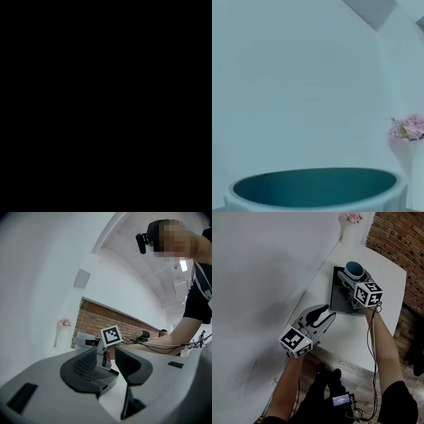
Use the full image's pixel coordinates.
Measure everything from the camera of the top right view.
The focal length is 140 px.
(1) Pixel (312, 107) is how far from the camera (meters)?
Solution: About 0.316 m
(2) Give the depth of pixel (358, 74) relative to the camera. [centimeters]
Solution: About 41.6 cm
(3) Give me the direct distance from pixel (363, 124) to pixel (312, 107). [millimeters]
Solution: About 144 mm
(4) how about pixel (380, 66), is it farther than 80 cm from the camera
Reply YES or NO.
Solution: NO
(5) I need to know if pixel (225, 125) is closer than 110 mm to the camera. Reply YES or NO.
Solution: NO
